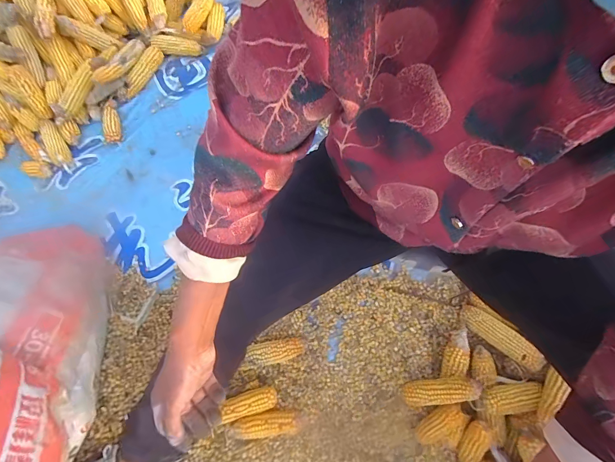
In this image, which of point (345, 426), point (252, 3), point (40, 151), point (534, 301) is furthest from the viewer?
point (40, 151)

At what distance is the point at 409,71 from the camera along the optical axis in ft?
0.687

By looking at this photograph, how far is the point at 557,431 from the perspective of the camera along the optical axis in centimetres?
29.2

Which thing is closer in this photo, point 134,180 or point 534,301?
point 534,301

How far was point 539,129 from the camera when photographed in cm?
17.9

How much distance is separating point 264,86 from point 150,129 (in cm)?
80.0

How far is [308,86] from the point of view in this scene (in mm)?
222

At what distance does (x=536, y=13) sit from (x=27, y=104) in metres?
1.151

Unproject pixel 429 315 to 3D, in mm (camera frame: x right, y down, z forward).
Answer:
(279, 193, 718)

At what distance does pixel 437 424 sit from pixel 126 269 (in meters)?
0.780

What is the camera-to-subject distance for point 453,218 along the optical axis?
0.938ft

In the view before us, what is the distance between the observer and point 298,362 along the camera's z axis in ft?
2.294

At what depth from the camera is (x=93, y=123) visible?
3.023 feet

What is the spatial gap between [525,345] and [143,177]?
97.9 centimetres

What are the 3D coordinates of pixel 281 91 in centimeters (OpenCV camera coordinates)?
(-1.9, -10.1, 22.8)

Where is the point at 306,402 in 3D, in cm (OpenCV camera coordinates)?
(-0.3, 36.4, 67.1)

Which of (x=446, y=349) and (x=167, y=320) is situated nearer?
(x=446, y=349)

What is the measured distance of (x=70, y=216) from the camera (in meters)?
0.812

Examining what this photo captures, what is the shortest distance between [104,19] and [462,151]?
113.0 cm

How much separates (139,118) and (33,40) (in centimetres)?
31.2

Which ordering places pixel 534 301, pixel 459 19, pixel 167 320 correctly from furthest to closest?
1. pixel 167 320
2. pixel 534 301
3. pixel 459 19

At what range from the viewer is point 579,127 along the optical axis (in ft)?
0.520

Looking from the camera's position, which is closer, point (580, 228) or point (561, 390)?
point (580, 228)
